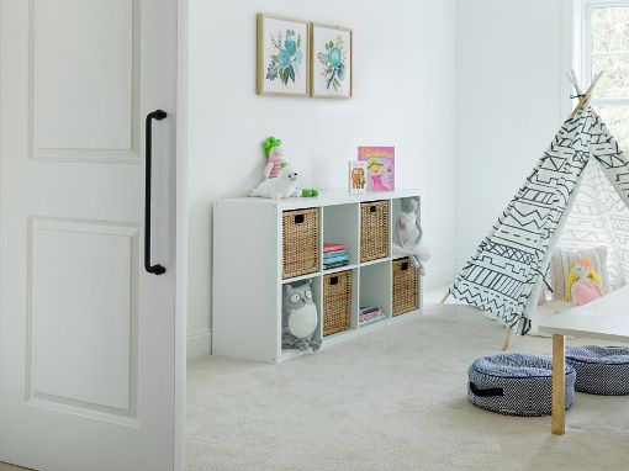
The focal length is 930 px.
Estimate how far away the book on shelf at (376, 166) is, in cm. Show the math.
Edge pixels: (376, 145), (376, 192)
True span: about 29.3 cm
Span in the image = 192 - 145 = 47 px
Distance from the camera = focal length * true span / span in the image = 930 * 29.3 / 47 = 579.8 cm
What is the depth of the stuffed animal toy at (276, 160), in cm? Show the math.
Edge pixels: (273, 137), (275, 177)
True span: about 22.9 cm
Span in the image = sqrt((275 - 273)^2 + (177 - 137)^2) = 40 px
Distance from the camera = focal length * true span / span in the image = 930 * 22.9 / 40 = 532.4 cm
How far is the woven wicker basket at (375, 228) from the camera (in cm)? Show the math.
Edge pixels: (374, 202), (374, 260)
True span: about 35.0 cm
Span in the image = 260 - 202 = 58 px
Distance from the camera = focal length * true span / span in the image = 930 * 35.0 / 58 = 561.2 cm
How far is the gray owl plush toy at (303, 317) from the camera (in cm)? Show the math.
Edge pixels: (302, 282), (301, 352)
True span: about 36.0 cm
Span in the image = sqrt((302 - 301)^2 + (352 - 282)^2) = 70 px
Distance from the camera = focal length * true span / span in the image = 930 * 36.0 / 70 = 478.3 cm
